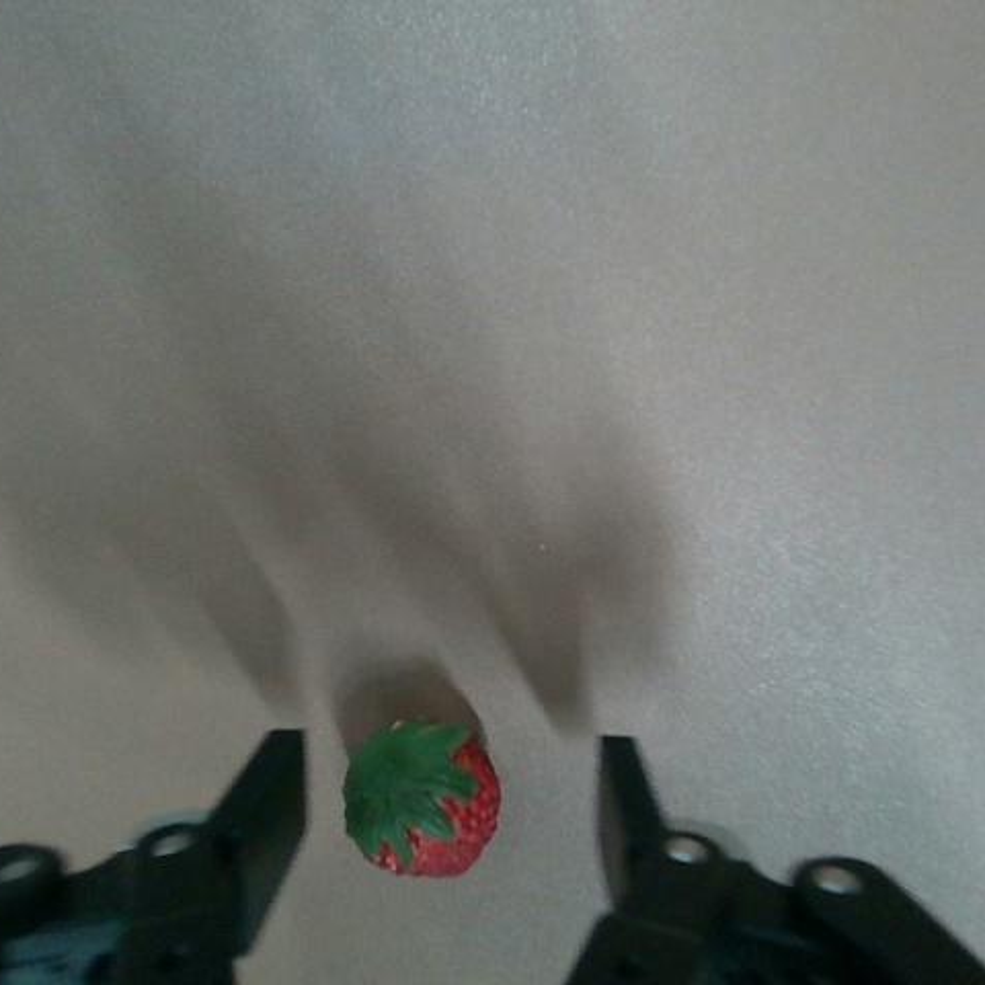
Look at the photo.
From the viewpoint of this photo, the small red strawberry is 156 mm away.
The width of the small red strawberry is 31 mm.
